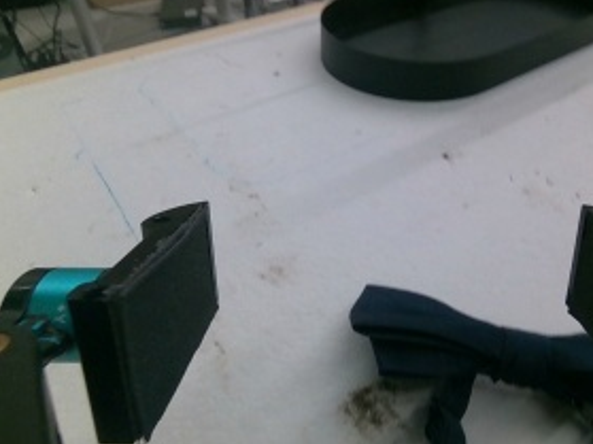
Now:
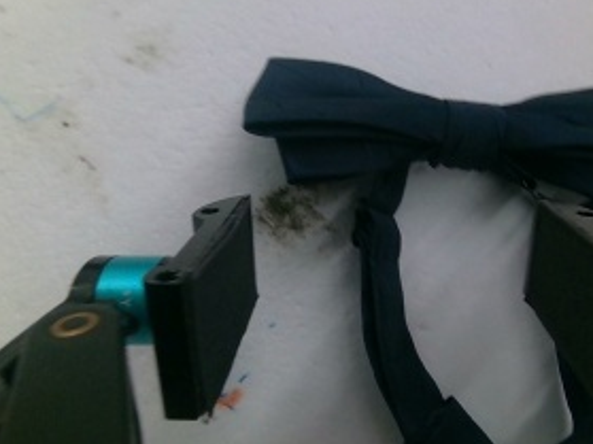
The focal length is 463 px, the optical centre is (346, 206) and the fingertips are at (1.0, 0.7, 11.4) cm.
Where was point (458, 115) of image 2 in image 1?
[512, 338]
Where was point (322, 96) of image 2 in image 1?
[405, 313]
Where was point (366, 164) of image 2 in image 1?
[439, 369]
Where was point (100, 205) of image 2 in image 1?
[223, 381]
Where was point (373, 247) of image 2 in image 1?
[442, 440]
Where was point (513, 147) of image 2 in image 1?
[560, 368]
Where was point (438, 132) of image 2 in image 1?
[497, 349]
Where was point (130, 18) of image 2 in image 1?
[268, 247]
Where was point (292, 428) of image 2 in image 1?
out of view
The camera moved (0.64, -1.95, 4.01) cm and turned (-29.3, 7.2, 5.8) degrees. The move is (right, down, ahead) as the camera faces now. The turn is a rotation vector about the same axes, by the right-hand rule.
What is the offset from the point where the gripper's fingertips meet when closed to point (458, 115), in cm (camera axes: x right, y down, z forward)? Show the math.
In image 1: (512, 338)
Lens distortion: small
With the camera's turn undone = (512, 338) rotated by (29.3, -7.2, -5.8) degrees = (447, 81)
Disparity in y = 81 - 115 = -34 px
Pixels from centre = 81 - 206 = -125 px
Depth = (focal length * move down - pixels from centre * move ahead) / disparity = (463 * (-1.95) - (-125) * 4.01) / (-34) = (-902.85 - (-501.25)) / (-34) = -401.6 / (-34) = 11.8 cm
Right of the camera = (x - centre x) * depth / focal length = (458 - 346) * 11.8 / 463 = 2.9 cm
Down from the camera = (y - centre y) * depth / focal length = (115 - 206) * 11.8 / 463 = -2.3 cm
Offset = (right, down, depth) - fingertips = (2.9, -2.3, 11.8) - (1.0, 0.7, 11.4) = (1.9, -3.0, 0.4) cm
If I closed now, would that point be between the fingertips? no
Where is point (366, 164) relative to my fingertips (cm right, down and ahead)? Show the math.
In image 1: (439, 369)
Lens distortion: small
With the camera's turn undone = (439, 369) rotated by (29.3, -7.2, -5.8) degrees = (379, 118)
Disparity in y = 118 - 164 = -46 px
Pixels from centre = 118 - 206 = -88 px
Depth = (focal length * move down - pixels from centre * move ahead) / disparity = (463 * (-1.95) - (-88) * 4.01) / (-46) = (-902.85 - (-352.88)) / (-46) = -549.97 / (-46) = 12.0 cm
Right of the camera = (x - centre x) * depth / focal length = (366 - 346) * 12.0 / 463 = 0.5 cm
Down from the camera = (y - centre y) * depth / focal length = (164 - 206) * 12.0 / 463 = -1.1 cm
Offset = (right, down, depth) - fingertips = (0.5, -1.1, 12.0) - (1.0, 0.7, 11.4) = (-0.5, -1.8, 0.6) cm
If I closed now, would that point be between the fingertips? maybe
